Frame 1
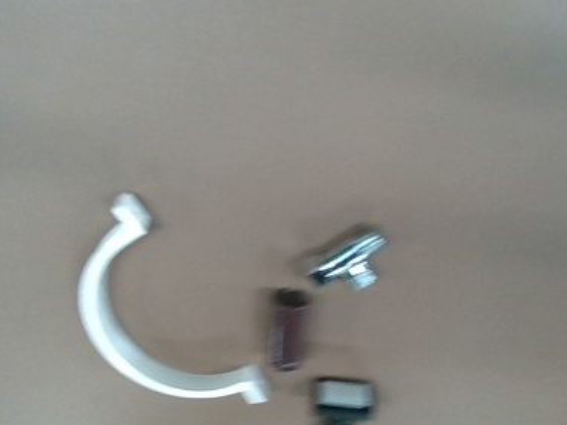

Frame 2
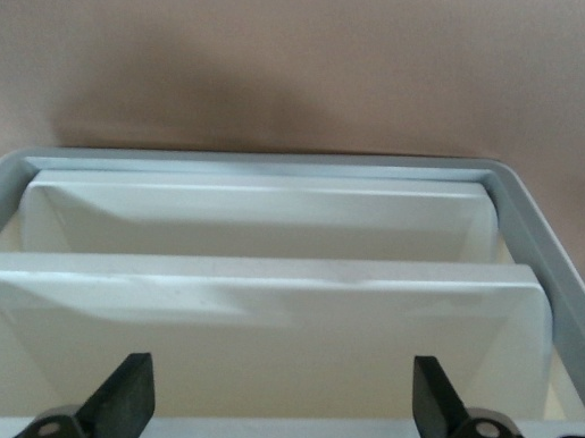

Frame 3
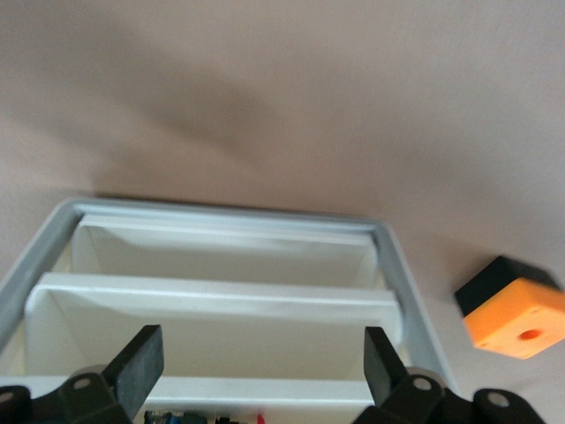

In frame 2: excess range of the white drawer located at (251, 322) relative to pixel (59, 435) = 0.099 m.
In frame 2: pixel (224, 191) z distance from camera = 0.239 m.
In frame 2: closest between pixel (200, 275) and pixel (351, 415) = Pixel (200, 275).
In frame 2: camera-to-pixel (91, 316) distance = 0.205 m.
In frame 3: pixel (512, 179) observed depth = 0.288 m.
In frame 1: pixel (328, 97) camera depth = 0.407 m.
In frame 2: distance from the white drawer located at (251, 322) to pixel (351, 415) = 0.115 m.
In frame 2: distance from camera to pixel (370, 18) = 0.201 m.
